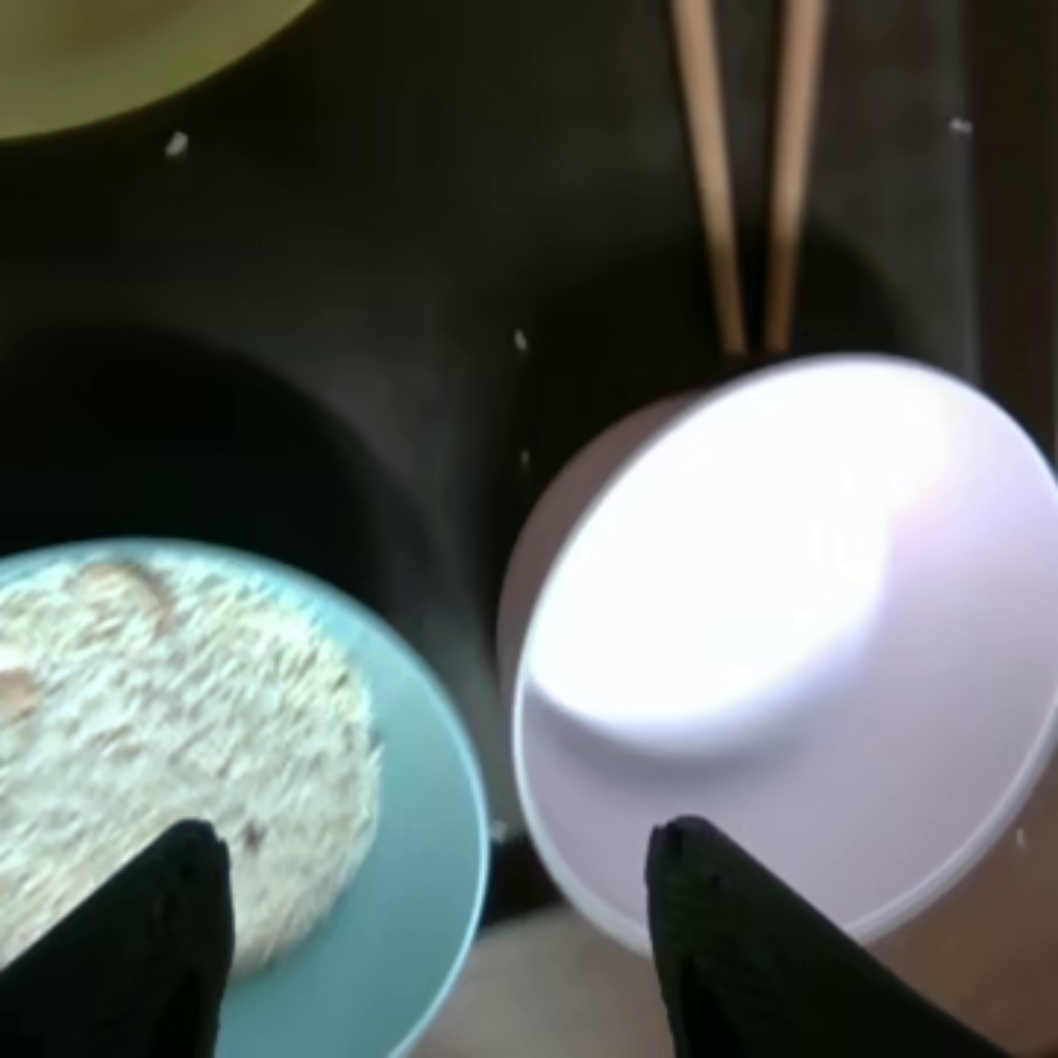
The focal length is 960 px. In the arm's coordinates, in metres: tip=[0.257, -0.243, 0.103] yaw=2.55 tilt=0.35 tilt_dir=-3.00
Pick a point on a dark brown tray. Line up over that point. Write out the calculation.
Dark brown tray: at (365, 324)
Going straight down, the gripper lands at: (299, 605)
Offset right in the picture ≈ 0.016 m
Offset up in the picture ≈ 0.052 m
Picture right, in the arm's axes = (cos(yaw), sin(yaw)) = (cos(2.55), sin(2.55)) = (-0.830, 0.558)
Picture up, in the arm's axes = (-sin(yaw), cos(yaw)) = (-0.558, -0.830)
Move = offset right × picture right + offset up × picture up = 0.016 × (-0.830, 0.558) + 0.052 × (-0.558, -0.830) = (-0.042, -0.034) m
New position = tip + move = (0.257, -0.243) + (-0.042, -0.034) = (0.215, -0.277) m
Distance to move = √((-0.042)² + (-0.034)²) = 0.054 m
Lined up before the move (within 0.02 m)? 0.054 ≥ 0.02, so no
